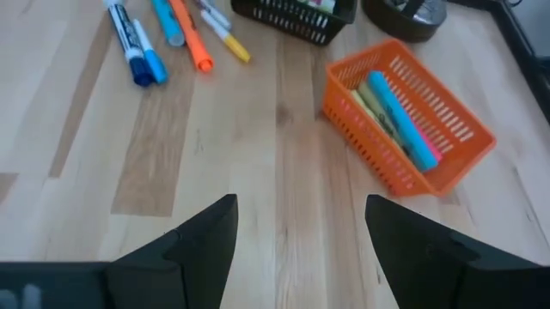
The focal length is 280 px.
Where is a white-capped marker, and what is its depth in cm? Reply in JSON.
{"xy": [153, 60], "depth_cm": 27.4}
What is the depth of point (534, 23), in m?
0.472
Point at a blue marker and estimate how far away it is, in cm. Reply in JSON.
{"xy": [143, 78], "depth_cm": 26.7}
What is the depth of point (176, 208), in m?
0.230
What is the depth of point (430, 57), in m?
0.402
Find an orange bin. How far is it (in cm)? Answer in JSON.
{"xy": [461, 137], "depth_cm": 29.3}
